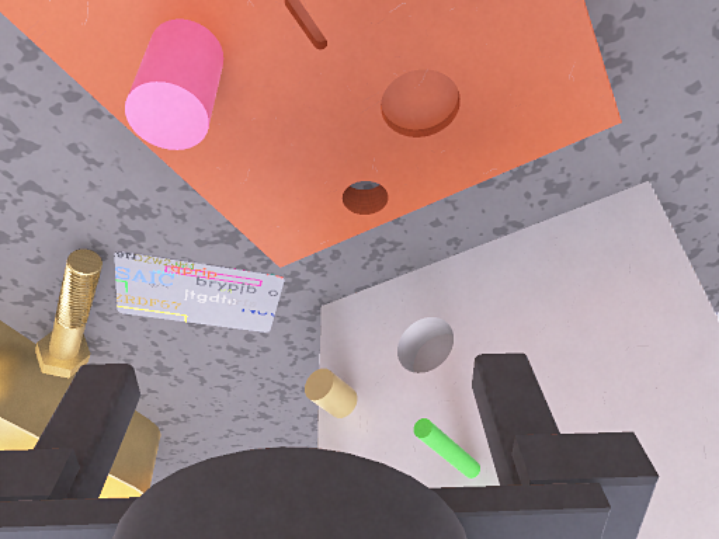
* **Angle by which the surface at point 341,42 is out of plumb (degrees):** 90
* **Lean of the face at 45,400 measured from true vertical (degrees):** 0
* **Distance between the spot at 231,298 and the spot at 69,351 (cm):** 9.6
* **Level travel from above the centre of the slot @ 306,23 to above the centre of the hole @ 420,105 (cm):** 5.0
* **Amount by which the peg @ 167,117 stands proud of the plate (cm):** 3.6
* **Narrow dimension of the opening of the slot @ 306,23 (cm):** 0.5
